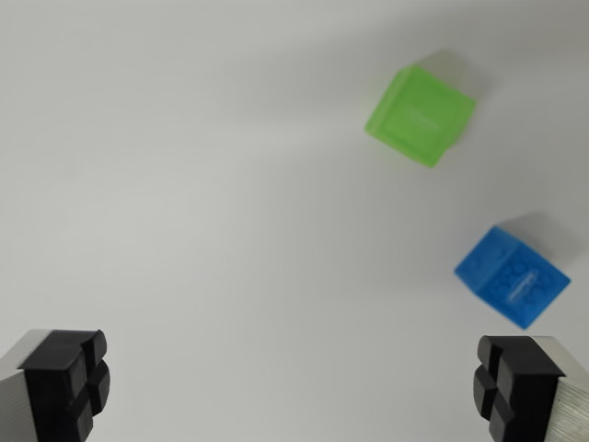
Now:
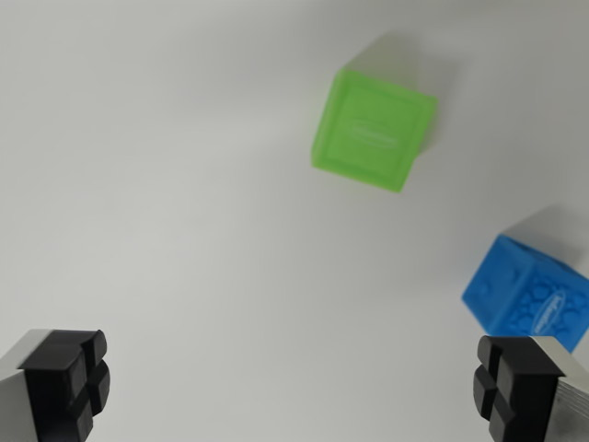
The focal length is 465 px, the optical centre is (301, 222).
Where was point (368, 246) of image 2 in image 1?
[391, 213]
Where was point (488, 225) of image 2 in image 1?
[487, 216]
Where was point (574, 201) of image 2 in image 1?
[556, 211]
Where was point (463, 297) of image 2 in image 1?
[456, 270]
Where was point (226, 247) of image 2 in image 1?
[279, 189]
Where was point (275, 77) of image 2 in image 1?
[351, 63]
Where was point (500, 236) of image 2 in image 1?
[494, 227]
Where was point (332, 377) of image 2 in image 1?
[337, 315]
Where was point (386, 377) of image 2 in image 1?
[380, 324]
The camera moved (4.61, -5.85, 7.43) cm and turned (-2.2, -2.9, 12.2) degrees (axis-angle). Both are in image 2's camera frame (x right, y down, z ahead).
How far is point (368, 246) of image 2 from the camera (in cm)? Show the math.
Same point in image 1: (391, 213)
Lens distortion: small
With the camera's turn undone = (391, 213) rotated by (2.2, 2.9, -12.2) degrees = (410, 173)
Shift in y = 173 - 246 = -73 px
Pixels from centre = 173 - 222 = -49 px
Depth = (focal length × move down - pixels from centre × move ahead) / shift = (465 × (-5.85) - (-49) × 7.43) / (-73) = (-2720.25 - (-364.07)) / (-73) = -2356.18 / (-73) = 32.3 cm
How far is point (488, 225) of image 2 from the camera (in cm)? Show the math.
Same point in image 1: (487, 216)
Lens distortion: small
With the camera's turn undone = (487, 216) rotated by (2.2, 2.9, -12.2) degrees = (508, 155)
Shift in y = 155 - 225 = -70 px
Pixels from centre = 155 - 222 = -67 px
Depth = (focal length × move down - pixels from centre × move ahead) / shift = (465 × (-5.85) - (-67) × 7.43) / (-70) = (-2720.25 - (-497.81)) / (-70) = -2222.44 / (-70) = 31.7 cm
